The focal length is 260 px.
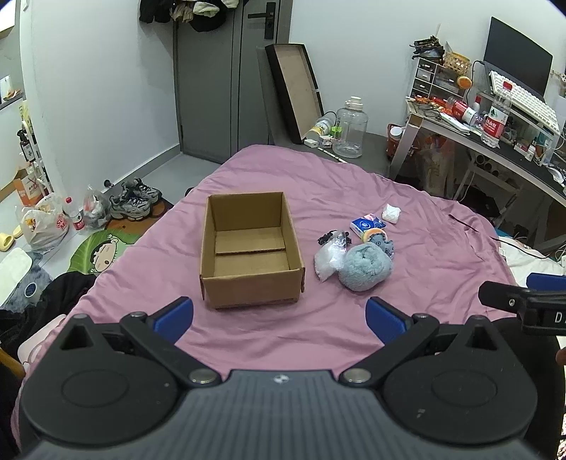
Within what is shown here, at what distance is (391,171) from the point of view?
99.2cm

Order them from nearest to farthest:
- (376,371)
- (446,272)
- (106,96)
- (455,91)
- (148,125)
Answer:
(376,371) → (446,272) → (455,91) → (106,96) → (148,125)

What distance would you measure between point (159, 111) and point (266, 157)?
113.4 centimetres

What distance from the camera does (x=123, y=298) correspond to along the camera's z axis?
421 millimetres

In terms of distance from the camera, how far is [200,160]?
1734 millimetres

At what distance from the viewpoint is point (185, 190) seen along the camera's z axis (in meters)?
1.48

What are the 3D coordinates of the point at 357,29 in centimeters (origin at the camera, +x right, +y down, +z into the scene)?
(34.6, -92.4, 87.8)

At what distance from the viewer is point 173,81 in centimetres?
142.3

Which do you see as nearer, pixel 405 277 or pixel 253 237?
pixel 405 277

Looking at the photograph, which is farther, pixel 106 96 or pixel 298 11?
pixel 106 96

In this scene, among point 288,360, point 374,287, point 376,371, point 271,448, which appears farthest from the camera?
point 374,287

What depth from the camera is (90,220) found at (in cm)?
112.1

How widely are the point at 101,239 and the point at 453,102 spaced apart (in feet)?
5.52

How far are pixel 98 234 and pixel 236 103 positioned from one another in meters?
1.06

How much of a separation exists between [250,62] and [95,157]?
99.9 centimetres

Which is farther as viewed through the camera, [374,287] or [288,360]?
[374,287]

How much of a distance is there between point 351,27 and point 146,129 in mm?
1317

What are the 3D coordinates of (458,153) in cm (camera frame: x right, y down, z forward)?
(79.3, -36.7, 93.8)

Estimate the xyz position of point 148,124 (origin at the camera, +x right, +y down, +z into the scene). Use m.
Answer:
(-0.835, -0.708, 1.419)

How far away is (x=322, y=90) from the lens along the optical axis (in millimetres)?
1152

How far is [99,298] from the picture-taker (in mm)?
408

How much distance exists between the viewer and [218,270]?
494 mm

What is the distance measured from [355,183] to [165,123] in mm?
1421
